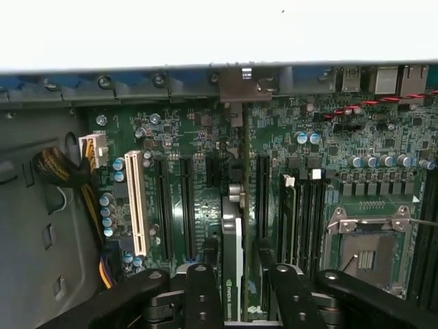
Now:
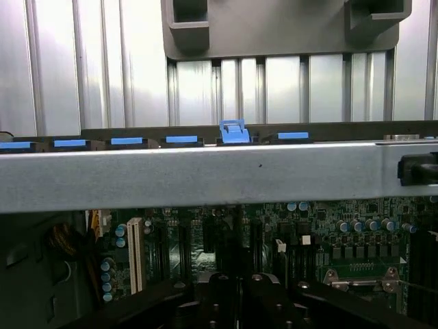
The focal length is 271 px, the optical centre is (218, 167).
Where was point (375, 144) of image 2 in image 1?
moved
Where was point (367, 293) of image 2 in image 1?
[375, 232]
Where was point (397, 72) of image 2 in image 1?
out of view
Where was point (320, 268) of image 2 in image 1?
[329, 206]
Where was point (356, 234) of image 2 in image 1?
[369, 170]
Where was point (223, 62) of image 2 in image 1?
out of view
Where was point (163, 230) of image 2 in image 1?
[163, 163]
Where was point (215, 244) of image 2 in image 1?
[218, 179]
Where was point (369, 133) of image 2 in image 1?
hidden
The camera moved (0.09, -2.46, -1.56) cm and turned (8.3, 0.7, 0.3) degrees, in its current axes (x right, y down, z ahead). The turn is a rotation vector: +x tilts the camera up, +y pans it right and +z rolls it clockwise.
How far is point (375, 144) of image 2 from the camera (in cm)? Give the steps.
In image 1: it moved, so can't triangulate
Depth ~ 7.9 cm
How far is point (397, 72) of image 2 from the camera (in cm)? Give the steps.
In image 1: out of view, so can't triangulate
Depth ~ 24.4 cm
